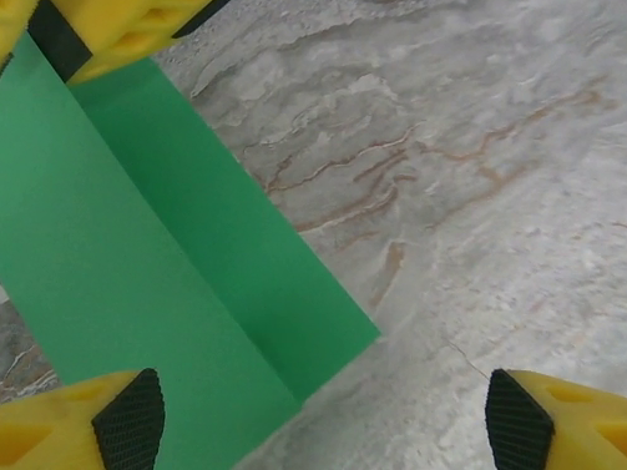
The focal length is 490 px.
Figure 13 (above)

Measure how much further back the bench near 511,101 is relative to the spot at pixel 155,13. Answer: 6.4 cm
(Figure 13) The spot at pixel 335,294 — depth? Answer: 17.0 cm
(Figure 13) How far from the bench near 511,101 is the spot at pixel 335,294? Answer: 9.9 cm
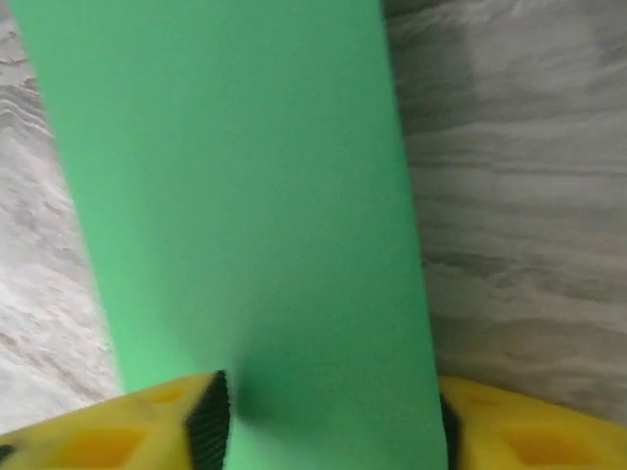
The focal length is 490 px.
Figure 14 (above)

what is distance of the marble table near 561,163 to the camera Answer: 6.3 cm
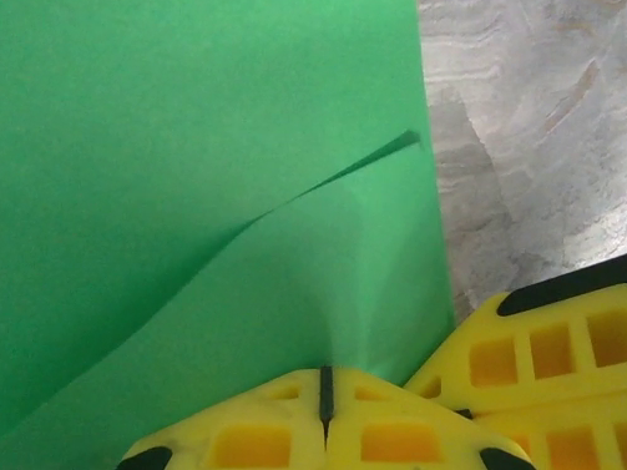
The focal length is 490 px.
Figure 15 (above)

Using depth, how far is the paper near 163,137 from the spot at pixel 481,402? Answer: 7.5 cm
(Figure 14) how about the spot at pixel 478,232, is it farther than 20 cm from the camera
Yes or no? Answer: no
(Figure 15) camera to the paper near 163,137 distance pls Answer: 6.1 cm
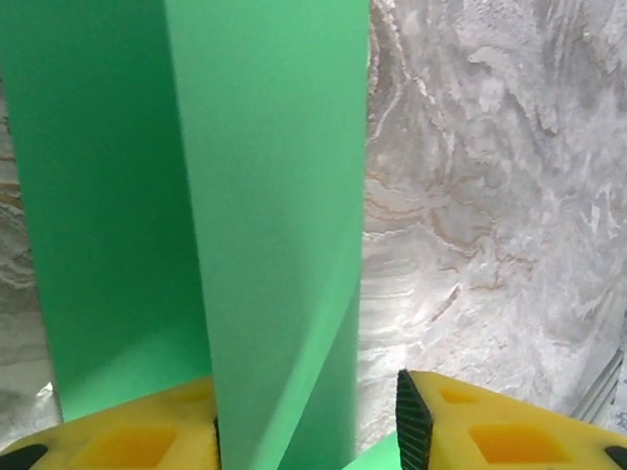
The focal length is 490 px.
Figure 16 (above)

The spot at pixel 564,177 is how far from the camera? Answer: 30.3 cm
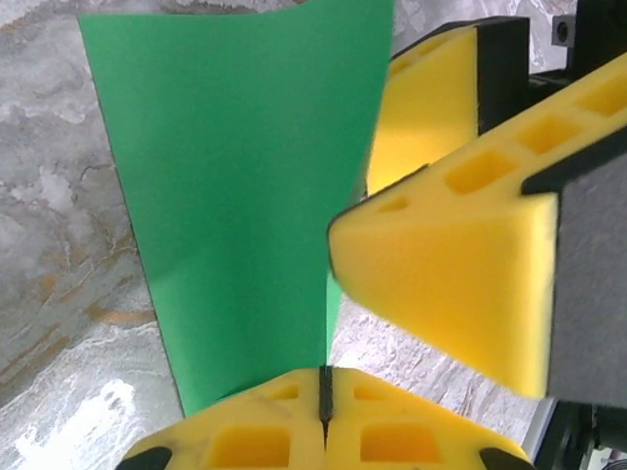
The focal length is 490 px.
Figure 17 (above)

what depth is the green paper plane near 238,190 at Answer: 12.9 cm
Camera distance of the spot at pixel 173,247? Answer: 12.1 cm
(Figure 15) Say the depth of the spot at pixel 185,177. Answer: 6.5 cm
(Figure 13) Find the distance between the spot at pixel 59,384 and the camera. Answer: 17.1 cm
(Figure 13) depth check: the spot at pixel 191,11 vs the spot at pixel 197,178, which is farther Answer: the spot at pixel 197,178
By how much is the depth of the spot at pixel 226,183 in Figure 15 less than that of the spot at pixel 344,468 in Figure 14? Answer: 2.2 cm
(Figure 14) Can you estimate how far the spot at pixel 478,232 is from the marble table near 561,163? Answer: 1.6 cm
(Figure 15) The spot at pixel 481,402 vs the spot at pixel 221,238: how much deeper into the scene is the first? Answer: 2.3 cm
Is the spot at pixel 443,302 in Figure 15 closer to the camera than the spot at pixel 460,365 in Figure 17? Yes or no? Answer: yes
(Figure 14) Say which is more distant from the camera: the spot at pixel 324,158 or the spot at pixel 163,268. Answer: the spot at pixel 163,268
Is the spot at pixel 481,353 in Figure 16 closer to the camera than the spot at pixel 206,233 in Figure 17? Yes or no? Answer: no
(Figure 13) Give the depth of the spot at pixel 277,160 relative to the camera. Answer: 18.4 cm
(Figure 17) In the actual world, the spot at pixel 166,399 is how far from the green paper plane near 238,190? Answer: 5.6 cm
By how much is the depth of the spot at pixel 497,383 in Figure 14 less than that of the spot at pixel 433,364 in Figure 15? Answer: 2.2 cm
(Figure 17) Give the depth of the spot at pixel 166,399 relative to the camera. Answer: 12.4 cm
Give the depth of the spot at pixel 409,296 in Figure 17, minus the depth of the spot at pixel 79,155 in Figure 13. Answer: -4.1 cm
